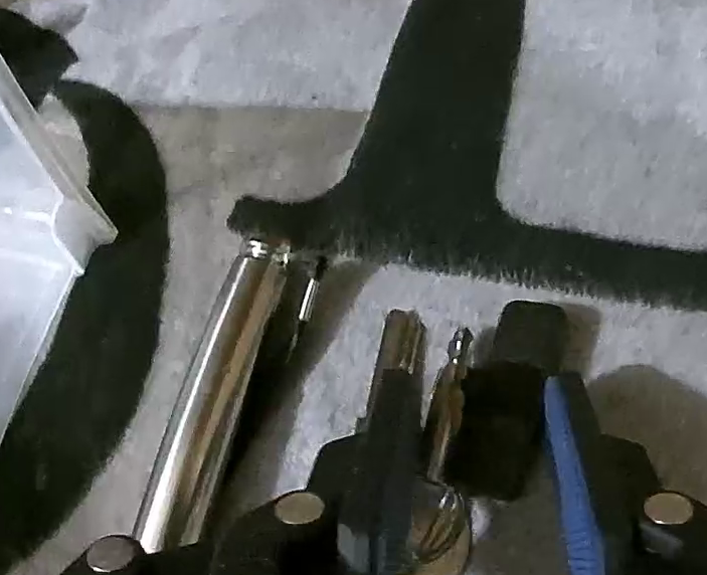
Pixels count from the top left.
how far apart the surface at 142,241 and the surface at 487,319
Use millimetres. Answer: 103 mm
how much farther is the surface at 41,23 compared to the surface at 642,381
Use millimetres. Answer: 130 mm
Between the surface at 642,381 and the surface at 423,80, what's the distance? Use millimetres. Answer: 112 mm
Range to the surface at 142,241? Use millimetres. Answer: 179 mm
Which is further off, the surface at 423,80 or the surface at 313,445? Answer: the surface at 423,80
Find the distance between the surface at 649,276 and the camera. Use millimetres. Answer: 136 mm
